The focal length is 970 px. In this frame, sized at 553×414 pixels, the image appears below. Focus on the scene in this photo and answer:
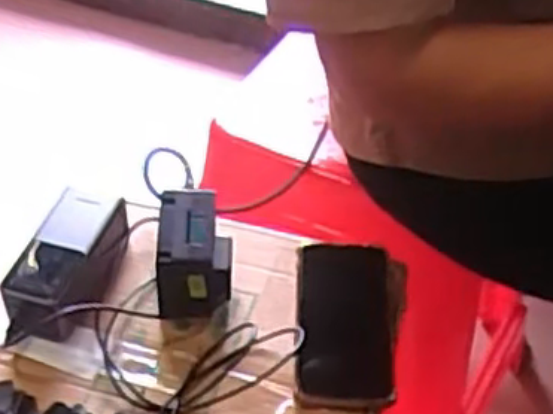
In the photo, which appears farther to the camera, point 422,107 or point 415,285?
point 415,285

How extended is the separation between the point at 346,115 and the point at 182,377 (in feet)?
0.855

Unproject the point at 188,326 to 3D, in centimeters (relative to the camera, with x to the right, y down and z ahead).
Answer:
(-6.9, 9.5, 76.1)

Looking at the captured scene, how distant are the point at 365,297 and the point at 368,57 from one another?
31.0cm

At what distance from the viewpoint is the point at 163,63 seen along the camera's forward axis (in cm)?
205.8

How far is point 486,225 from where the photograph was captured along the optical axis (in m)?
0.858

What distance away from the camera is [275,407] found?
714 millimetres

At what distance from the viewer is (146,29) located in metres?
2.046

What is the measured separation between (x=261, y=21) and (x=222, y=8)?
0.271 feet

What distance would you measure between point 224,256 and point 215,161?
25.3cm

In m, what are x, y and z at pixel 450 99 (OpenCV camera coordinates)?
(0.113, -0.070, 0.653)

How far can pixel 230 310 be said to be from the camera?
2.591 feet

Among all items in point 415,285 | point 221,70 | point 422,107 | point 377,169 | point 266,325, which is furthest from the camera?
point 221,70

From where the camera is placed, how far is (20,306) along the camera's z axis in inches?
28.58

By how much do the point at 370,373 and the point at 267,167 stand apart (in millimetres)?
226

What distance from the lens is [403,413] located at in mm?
1087

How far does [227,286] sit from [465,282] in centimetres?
34.7

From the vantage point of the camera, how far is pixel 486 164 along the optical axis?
78.7 cm

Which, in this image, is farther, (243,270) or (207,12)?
(207,12)

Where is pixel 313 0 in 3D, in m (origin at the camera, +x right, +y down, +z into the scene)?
(0.022, -0.125, 0.601)

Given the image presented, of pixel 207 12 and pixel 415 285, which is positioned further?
pixel 207 12

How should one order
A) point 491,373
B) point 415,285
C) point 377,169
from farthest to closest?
1. point 491,373
2. point 415,285
3. point 377,169

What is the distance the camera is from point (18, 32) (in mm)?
2183
